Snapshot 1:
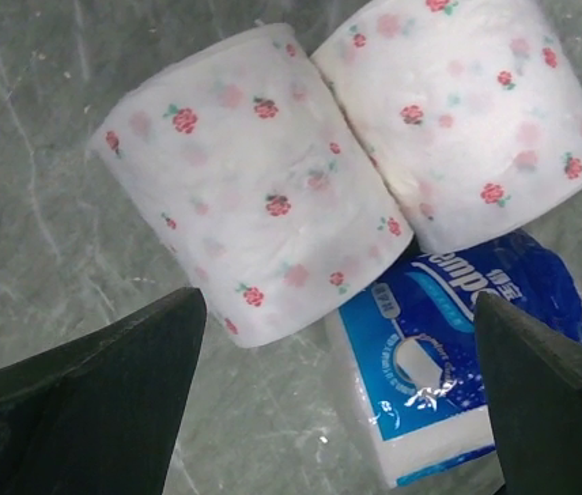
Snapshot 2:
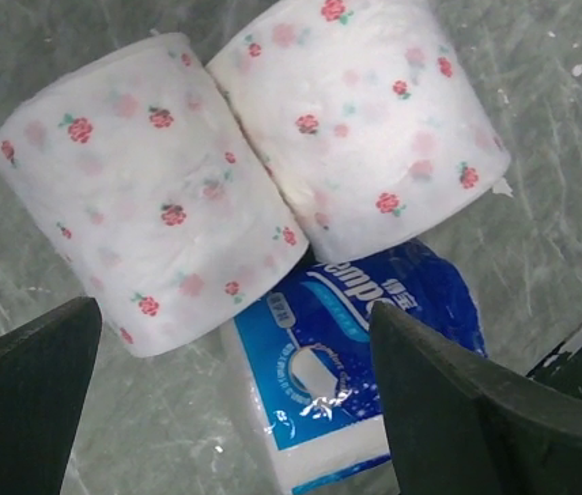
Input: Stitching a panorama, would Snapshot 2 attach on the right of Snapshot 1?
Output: yes
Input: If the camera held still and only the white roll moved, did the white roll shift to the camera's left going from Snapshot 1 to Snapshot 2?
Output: yes
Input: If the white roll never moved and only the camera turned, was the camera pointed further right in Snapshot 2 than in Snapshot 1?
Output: yes
